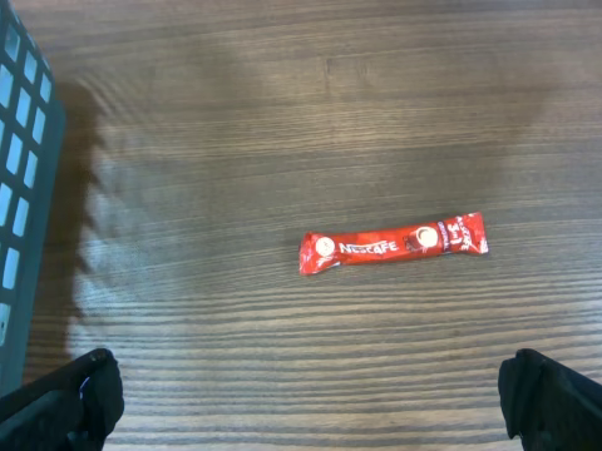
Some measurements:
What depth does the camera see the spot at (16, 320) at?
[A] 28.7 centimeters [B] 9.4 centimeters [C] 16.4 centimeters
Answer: A
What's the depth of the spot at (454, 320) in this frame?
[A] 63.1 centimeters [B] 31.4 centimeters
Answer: B
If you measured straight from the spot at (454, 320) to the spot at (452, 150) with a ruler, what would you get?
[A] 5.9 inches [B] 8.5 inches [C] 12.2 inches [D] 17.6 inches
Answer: A
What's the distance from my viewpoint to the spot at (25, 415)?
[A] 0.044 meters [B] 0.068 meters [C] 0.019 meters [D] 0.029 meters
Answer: B
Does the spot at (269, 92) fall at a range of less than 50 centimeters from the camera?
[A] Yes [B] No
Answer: A
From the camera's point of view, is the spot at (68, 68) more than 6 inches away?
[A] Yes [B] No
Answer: A
